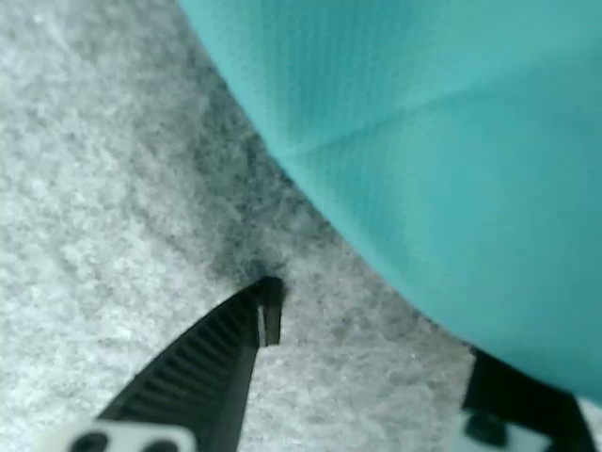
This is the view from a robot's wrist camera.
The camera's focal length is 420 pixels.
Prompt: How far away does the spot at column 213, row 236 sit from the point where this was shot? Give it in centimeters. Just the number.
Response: 10.0

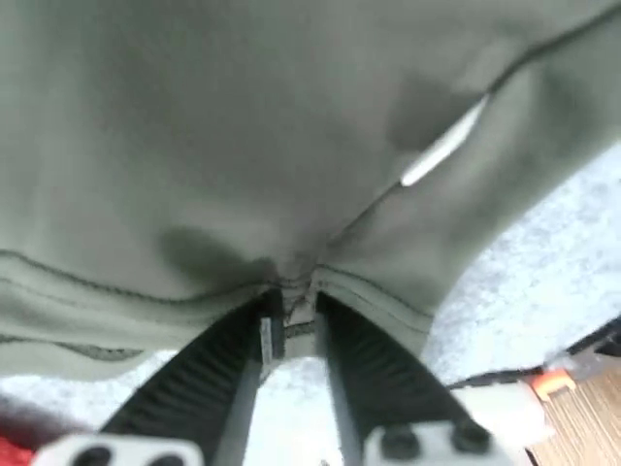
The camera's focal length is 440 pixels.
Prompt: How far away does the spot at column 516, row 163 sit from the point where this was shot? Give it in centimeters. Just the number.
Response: 11.7

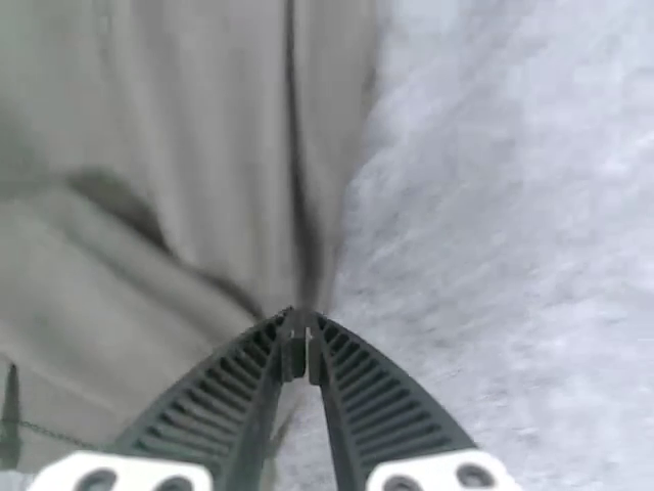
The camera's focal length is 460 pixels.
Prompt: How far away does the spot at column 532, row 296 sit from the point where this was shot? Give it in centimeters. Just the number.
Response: 18.7

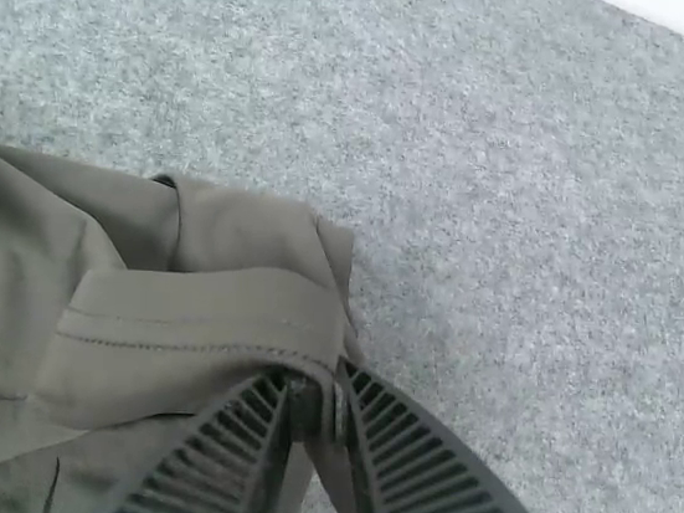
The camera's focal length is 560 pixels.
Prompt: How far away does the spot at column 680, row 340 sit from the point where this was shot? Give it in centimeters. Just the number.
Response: 33.5

